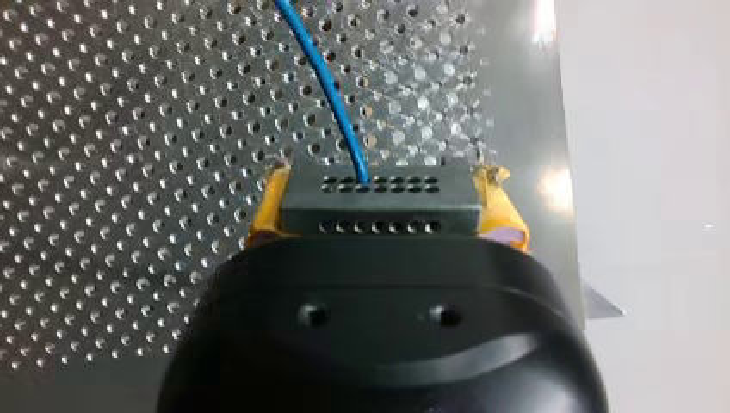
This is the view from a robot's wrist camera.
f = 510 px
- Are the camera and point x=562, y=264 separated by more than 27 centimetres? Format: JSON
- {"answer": true}
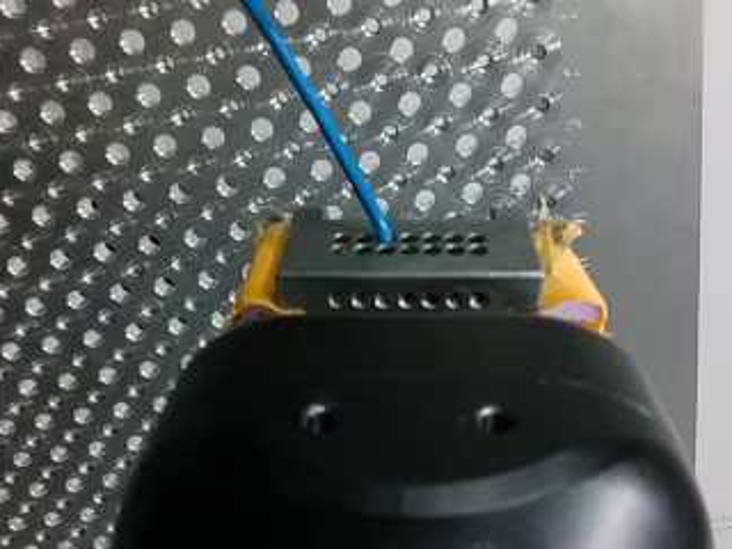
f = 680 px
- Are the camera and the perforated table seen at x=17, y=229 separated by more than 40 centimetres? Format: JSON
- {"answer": false}
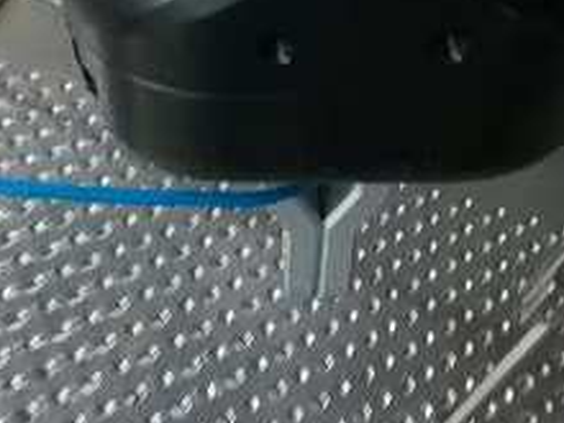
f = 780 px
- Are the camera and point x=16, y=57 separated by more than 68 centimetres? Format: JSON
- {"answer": false}
